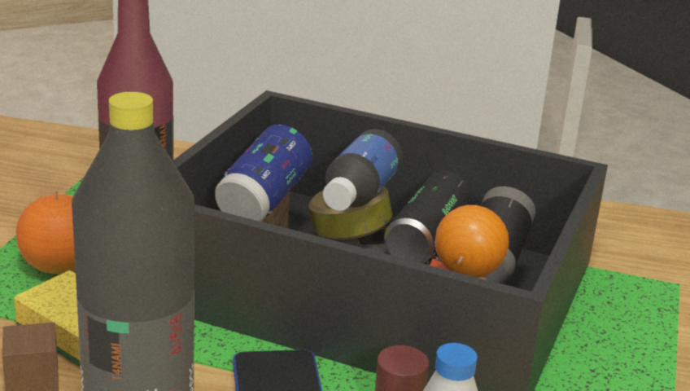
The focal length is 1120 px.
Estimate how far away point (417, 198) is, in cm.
117.3
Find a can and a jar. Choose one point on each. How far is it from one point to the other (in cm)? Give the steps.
Can: pixel (350, 217), depth ≈ 114.7 cm
Jar: pixel (264, 173), depth ≈ 113.1 cm
Difference in the image plane ≈ 9.7 cm
Depth difference = 114.7 - 113.1 = 1.6 cm
Distance = √(difference in the image plane² + depth difference²) = √(9.7² + 1.6²) = 9.8 cm
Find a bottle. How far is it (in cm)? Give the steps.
Location: (134, 260)
Opposite edges: (73, 241), (194, 241)
Apparent size = 194 - 73 = 121 px
True size ≈ 8.6 cm
Depth = focal length · true size / apparent size = 1120 · 8.6 / 121 = 79.6 cm
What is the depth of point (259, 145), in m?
1.16
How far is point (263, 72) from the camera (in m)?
2.27
